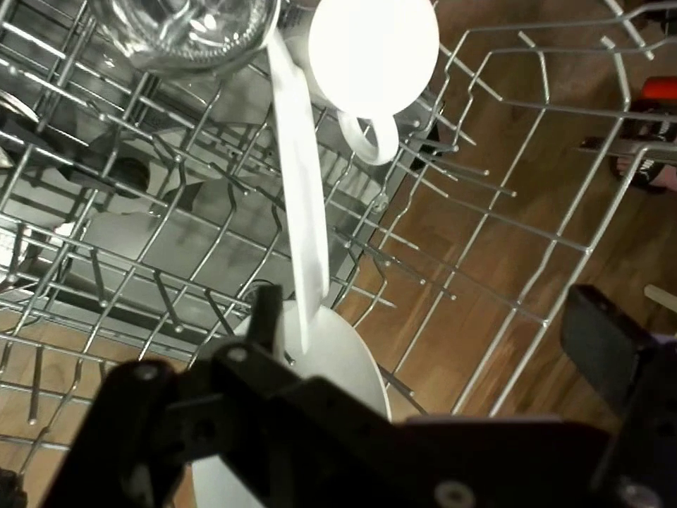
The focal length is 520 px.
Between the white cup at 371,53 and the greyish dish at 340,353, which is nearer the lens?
The white cup.
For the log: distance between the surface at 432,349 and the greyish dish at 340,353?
108.4 cm.
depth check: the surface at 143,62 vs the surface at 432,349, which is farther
The surface at 432,349.
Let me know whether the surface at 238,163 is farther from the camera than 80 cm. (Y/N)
N.
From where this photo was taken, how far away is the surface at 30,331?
94.9 cm.
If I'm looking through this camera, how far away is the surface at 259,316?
13.9 cm.
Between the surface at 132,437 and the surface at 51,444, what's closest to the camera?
The surface at 132,437.
